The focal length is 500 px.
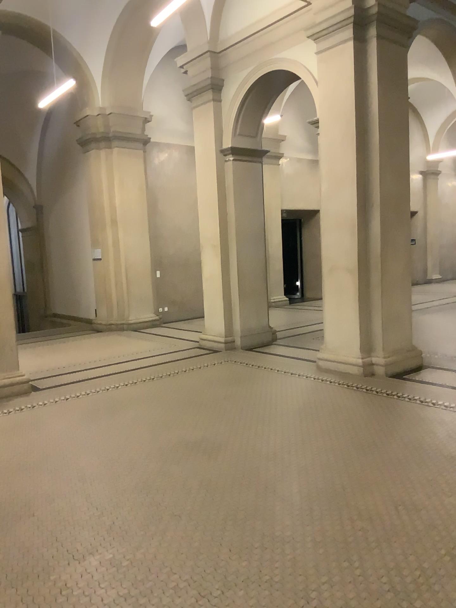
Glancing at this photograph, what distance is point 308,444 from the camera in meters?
3.99

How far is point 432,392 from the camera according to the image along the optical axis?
5.00 meters

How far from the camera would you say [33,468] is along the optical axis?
150 inches

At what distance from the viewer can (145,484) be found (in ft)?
11.3

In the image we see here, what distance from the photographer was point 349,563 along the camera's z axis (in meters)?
2.49

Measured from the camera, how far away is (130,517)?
119 inches

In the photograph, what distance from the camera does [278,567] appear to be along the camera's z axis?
2492mm

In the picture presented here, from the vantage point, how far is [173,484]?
11.2 ft

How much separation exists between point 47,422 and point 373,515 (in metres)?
3.17

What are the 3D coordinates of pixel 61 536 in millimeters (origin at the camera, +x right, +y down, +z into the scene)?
(-939, 1361, 2867)

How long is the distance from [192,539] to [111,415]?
2324 millimetres

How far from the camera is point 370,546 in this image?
8.57 ft

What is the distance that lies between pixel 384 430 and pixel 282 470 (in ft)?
3.72

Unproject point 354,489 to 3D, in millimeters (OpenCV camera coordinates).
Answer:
(807, 1220, 3207)

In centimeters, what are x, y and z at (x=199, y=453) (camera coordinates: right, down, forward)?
(-21, 121, 392)
